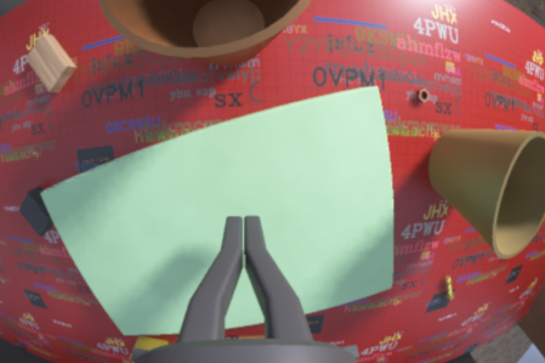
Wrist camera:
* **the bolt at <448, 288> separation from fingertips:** 25.7 centimetres
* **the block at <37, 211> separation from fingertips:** 18.9 centimetres
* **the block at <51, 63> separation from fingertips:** 19.0 centimetres
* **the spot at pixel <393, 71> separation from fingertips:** 15.5 centimetres
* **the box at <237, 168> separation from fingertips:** 3.6 centimetres
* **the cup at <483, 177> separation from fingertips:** 15.1 centimetres
